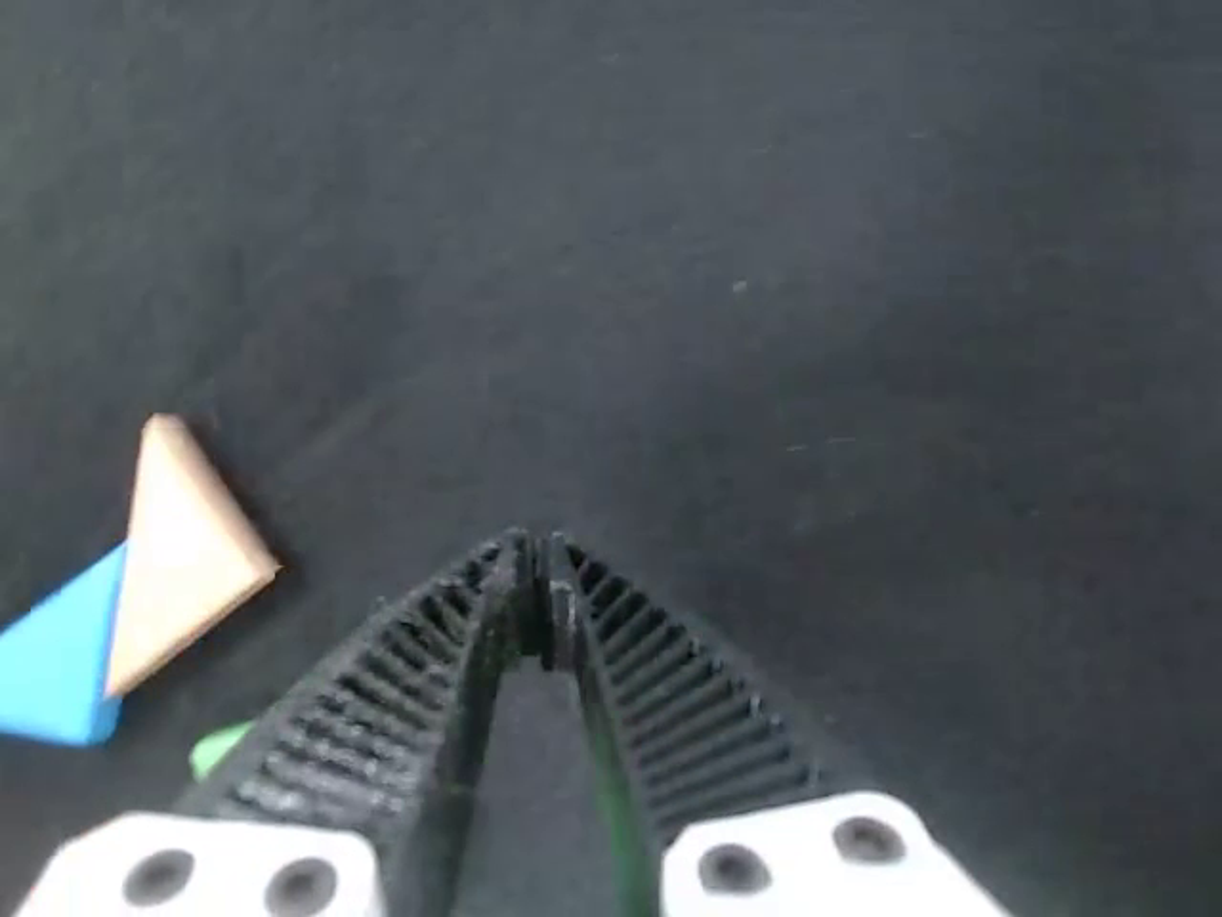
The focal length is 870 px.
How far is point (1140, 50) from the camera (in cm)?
14.9
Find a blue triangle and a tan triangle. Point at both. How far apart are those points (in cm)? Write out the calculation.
Blue triangle: pixel (58, 650), depth ≈ 15.2 cm
Tan triangle: pixel (197, 554), depth ≈ 15.0 cm
Difference in the image plane ≈ 3.0 cm
Depth difference = 15.2 - 15.0 = 0.2 cm
Total distance = √(difference in the image plane² + depth difference²) = √(3.0² + 0.2²) = 3.0 cm
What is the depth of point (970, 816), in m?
0.145
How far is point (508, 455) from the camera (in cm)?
15.5
